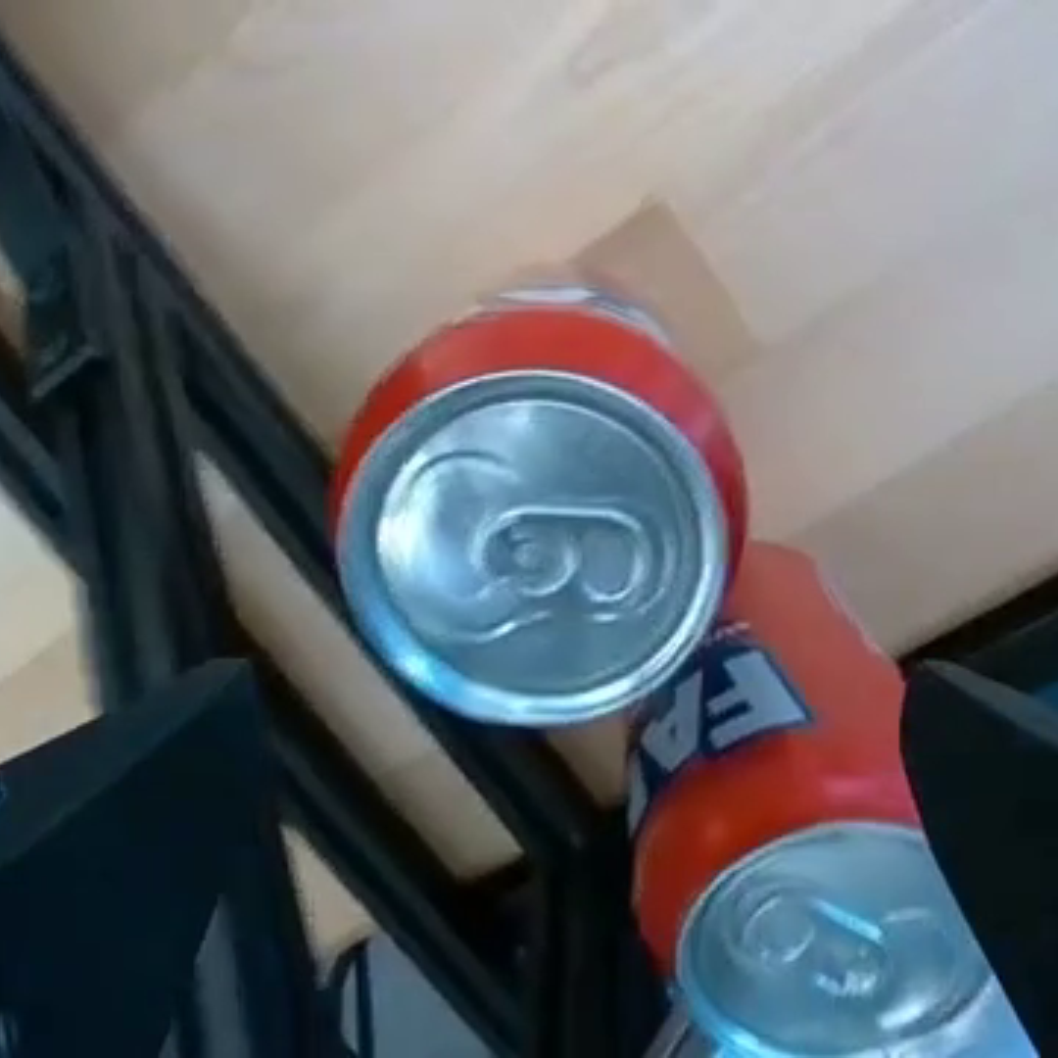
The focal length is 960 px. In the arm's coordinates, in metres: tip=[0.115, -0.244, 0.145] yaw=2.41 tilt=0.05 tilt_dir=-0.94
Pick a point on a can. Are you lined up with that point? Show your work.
Can: at (542, 480)
Going straight down, the gripper lands at: (541, 602)
Gap right in the picture ≈ 0.000 m
Gap up in the picture ≈ 0.018 m
Picture right, in the arm's axes = (cos(yaw), sin(yaw)) = (cos(2.41), sin(2.41)) = (-0.744, 0.668)
Picture up, in the arm's axes = (-sin(yaw), cos(yaw)) = (-0.668, -0.744)
Move = gap right * picture right + gap up * picture up = 0.000 * (-0.744, 0.668) + 0.018 * (-0.668, -0.744) = (-0.012, -0.013) m
Goal = tip + move = (0.115, -0.244) + (-0.012, -0.013) = (0.103, -0.257) m
Length of the move = sqrt((-0.012)^2 + (-0.013)^2) = 0.018 m
Lined up (within 0.02 m)? 0.018 < 0.02, so yes
